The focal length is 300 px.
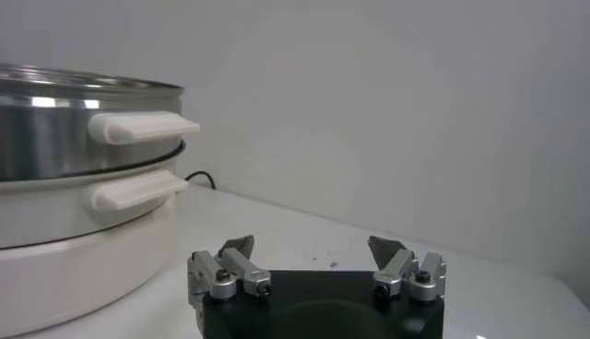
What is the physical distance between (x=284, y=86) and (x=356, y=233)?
11.85 inches

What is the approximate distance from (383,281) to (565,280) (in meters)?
0.513

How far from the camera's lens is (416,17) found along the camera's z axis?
466 mm

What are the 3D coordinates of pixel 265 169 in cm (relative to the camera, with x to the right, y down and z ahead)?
(-6.8, -0.4, 61.4)

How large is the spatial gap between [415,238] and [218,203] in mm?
376

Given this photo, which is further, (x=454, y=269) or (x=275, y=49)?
(x=275, y=49)

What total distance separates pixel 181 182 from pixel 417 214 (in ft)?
1.309

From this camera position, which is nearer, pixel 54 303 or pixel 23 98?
pixel 23 98

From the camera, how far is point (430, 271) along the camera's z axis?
0.156m

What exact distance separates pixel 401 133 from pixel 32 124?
46.9 cm

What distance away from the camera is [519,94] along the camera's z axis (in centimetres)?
44.0

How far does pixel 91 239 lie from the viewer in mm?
267

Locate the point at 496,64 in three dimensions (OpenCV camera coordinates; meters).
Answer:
(0.293, -0.158, 0.442)

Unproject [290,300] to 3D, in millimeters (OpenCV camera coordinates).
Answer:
(-4, 60, 140)

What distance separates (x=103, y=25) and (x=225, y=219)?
0.549 m

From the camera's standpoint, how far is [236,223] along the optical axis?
52.3 centimetres

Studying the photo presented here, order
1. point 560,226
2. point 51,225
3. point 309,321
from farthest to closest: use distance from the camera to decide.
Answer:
1. point 560,226
2. point 51,225
3. point 309,321

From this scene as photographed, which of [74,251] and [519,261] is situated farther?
[519,261]

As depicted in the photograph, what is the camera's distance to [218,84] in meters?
0.612

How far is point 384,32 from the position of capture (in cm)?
48.5

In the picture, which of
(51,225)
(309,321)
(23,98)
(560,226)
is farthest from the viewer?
(560,226)

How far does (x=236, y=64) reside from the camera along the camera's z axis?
590mm

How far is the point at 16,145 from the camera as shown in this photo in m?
0.213
